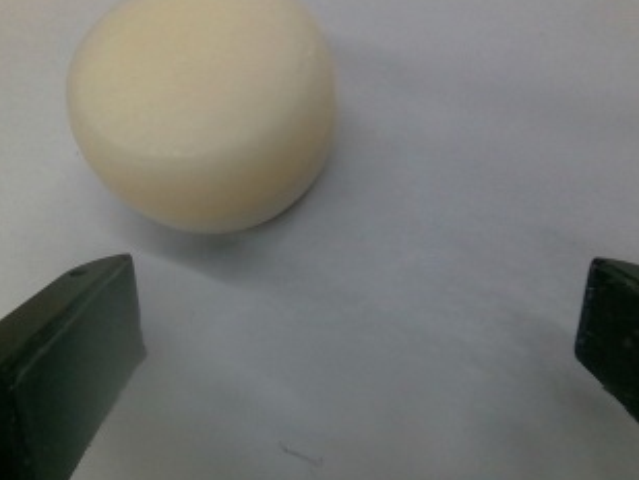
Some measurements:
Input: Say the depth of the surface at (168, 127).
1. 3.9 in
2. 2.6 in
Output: 1
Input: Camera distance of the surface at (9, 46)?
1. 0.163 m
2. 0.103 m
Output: 1
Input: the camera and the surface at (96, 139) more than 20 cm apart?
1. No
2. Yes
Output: 1
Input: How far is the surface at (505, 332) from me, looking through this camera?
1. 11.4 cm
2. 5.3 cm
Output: 1
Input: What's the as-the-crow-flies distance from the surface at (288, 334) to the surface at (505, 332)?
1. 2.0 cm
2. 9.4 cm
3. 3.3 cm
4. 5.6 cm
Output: 4
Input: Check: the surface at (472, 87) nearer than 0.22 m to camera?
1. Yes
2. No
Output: 1
